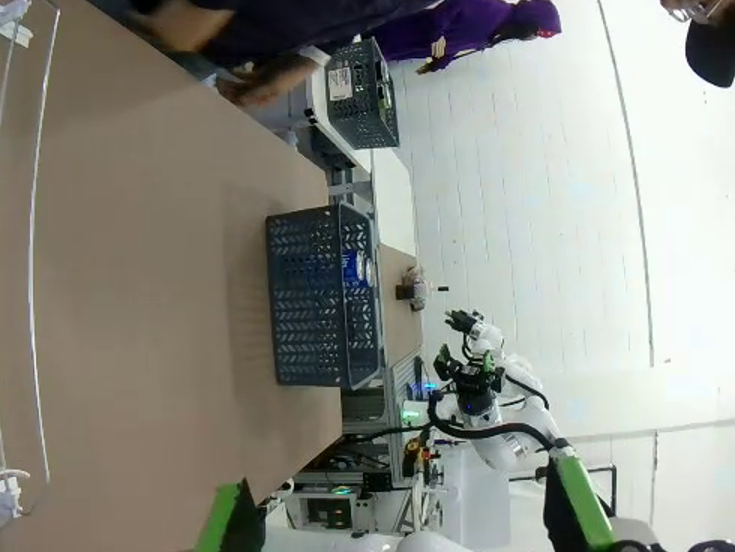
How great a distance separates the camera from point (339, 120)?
1.306 meters

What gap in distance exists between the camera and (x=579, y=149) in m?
3.968

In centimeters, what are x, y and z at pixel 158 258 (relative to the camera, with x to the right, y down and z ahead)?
(-23.2, -2.2, 57.3)

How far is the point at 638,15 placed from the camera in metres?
3.856

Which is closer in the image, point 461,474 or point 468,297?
point 461,474

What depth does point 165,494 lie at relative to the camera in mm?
527

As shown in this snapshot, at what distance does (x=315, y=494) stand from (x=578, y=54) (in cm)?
386.3

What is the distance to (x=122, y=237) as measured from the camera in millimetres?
512

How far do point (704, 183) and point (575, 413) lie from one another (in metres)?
2.072

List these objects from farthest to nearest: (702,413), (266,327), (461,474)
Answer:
(702,413) → (461,474) → (266,327)

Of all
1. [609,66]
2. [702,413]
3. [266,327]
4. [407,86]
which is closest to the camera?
[266,327]

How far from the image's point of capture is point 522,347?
3.999 m

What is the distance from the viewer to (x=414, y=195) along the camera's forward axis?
4.352m

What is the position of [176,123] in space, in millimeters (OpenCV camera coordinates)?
(-234, -190, 624)

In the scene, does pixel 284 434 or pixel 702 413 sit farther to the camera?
pixel 702 413

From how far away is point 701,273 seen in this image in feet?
11.754

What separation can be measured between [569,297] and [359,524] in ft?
7.386

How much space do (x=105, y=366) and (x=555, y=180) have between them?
4020mm

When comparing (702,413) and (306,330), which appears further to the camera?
(702,413)

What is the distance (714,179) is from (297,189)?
384.6 centimetres

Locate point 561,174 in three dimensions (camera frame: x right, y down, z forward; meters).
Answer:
(1.499, -0.811, 4.000)

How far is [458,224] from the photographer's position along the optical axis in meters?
4.231

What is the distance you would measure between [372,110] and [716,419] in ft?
12.182
